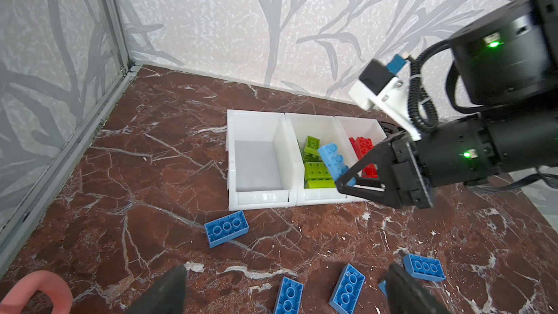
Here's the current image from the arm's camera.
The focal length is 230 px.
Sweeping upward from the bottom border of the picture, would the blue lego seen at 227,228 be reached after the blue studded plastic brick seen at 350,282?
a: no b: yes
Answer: b
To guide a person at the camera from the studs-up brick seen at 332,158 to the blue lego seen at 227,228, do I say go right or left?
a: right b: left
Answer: b
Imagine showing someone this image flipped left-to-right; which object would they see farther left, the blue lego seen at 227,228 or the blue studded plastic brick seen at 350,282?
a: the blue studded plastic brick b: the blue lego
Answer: a
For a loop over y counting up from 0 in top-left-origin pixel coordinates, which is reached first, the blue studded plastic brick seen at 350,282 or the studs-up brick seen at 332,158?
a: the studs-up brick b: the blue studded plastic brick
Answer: a
